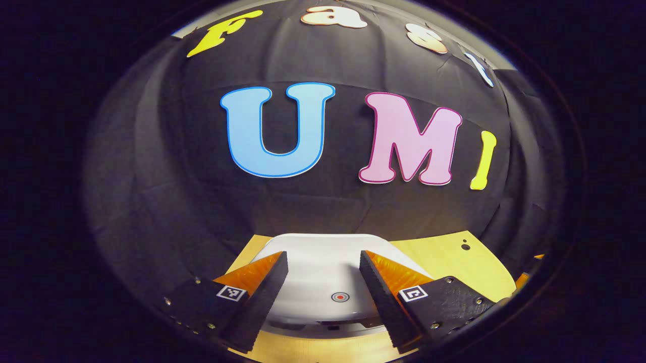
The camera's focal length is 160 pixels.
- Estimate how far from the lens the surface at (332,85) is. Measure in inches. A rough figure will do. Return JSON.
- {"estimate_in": 14}
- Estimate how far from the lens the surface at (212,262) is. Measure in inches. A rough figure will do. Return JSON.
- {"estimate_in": 25}
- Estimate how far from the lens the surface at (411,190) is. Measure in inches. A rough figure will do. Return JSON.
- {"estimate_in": 19}
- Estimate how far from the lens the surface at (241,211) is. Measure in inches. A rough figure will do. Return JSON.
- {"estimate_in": 22}
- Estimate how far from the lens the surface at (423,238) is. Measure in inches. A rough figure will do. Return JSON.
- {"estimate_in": 24}
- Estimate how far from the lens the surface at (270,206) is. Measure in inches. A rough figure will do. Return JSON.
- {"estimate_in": 21}
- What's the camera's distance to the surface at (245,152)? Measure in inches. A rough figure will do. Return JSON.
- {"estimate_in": 17}
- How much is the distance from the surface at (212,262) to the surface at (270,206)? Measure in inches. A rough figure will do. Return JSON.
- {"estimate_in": 22}
